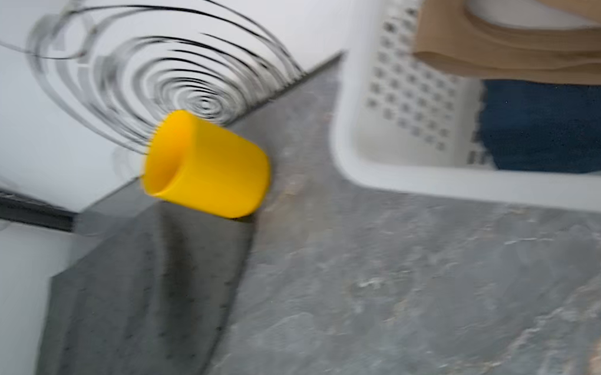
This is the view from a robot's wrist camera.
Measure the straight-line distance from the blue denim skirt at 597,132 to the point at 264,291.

around 33 centimeters

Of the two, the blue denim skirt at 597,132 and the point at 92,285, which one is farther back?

the point at 92,285

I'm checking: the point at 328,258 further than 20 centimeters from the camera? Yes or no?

yes

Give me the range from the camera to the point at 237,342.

around 42 centimeters

